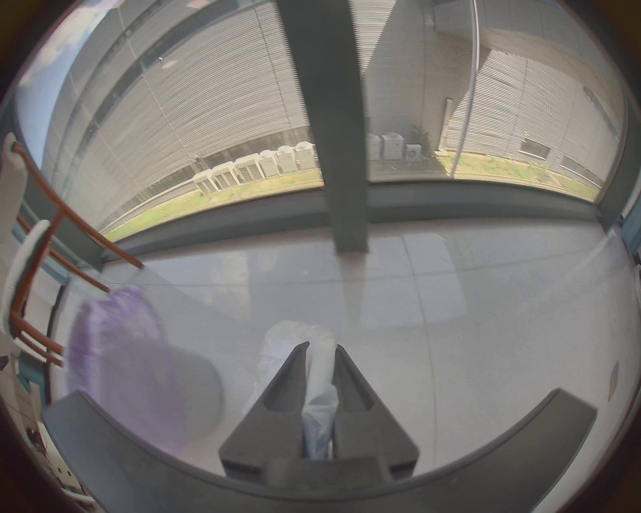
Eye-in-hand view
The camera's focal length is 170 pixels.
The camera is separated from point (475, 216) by 0.333 m.
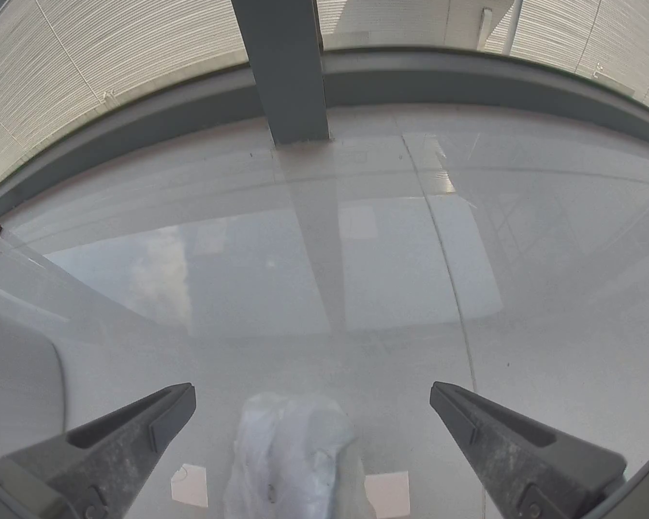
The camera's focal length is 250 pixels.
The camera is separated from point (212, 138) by 0.293 m.
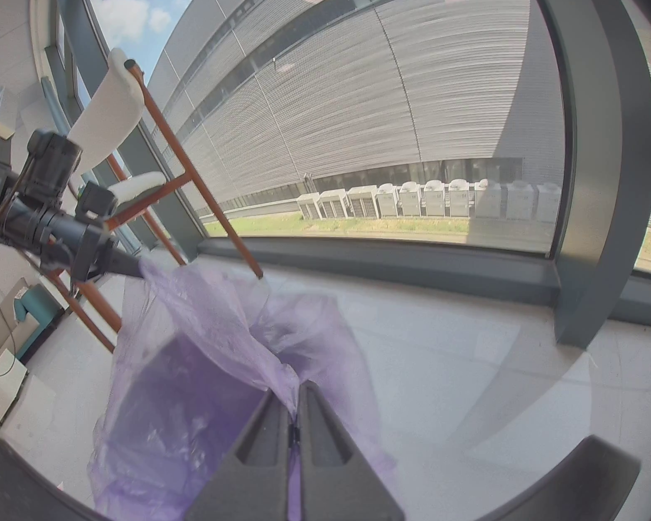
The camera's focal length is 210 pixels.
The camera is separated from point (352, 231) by 0.582 m.
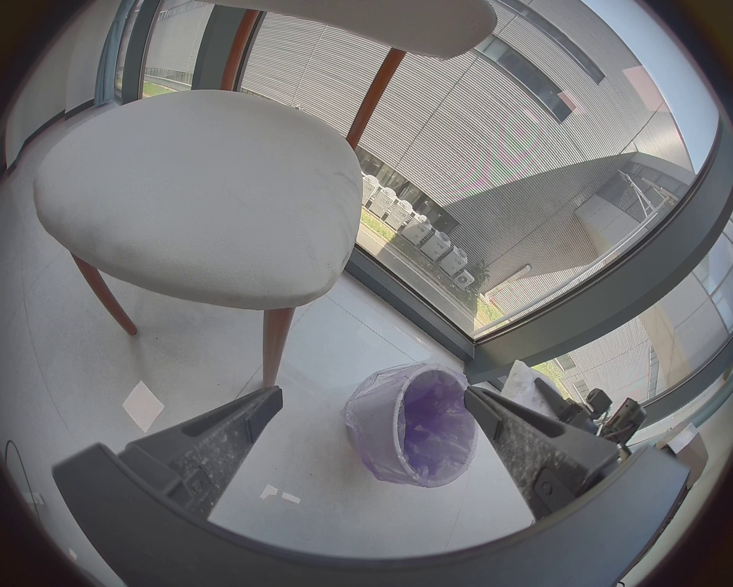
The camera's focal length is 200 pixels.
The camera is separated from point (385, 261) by 0.737 m.
